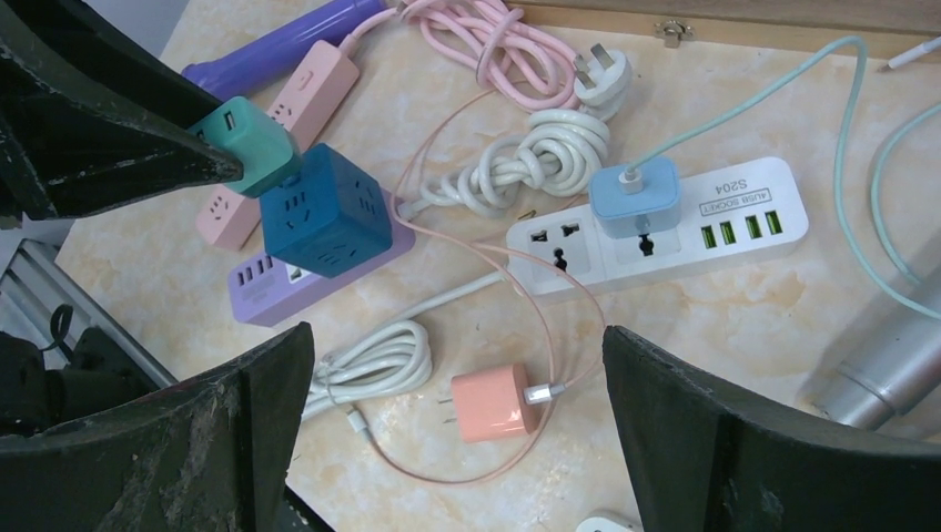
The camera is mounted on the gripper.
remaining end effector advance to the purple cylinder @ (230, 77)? 34.7 centimetres
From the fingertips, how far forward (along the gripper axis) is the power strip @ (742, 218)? 10.2 centimetres
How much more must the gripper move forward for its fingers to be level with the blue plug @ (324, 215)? 12.8 centimetres
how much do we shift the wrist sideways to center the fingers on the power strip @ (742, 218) Right: 14.8 centimetres
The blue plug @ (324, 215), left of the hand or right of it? Left
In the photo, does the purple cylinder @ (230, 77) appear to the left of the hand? Yes
